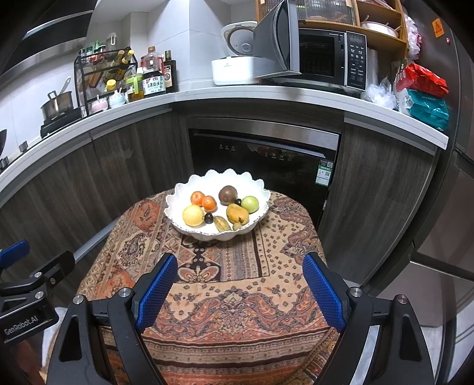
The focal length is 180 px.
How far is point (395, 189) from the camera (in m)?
0.41
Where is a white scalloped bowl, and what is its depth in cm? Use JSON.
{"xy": [209, 183], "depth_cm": 59.0}
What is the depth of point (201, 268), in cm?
38.2
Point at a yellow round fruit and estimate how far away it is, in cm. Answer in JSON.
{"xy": [193, 214], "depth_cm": 45.3}
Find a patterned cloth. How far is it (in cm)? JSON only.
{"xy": [240, 317], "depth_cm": 28.8}
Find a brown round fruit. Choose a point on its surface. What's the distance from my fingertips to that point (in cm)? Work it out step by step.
Where the fingertips would meet: at (240, 254), depth ~ 12.9 cm
Brown round fruit: at (227, 194), depth ~ 52.1 cm
Forward = object depth - fingertip depth = 52.1 - 12.9 = 39.2 cm
Right of the fingertips ~ -3.3 cm
Down from the fingertips ~ -6.3 cm
Straight-line distance = sqrt(forward**2 + right**2 + down**2) = sqrt(39.2**2 + (-3.3)**2 + (-6.3)**2) = 39.8 cm
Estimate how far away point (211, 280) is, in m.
0.36
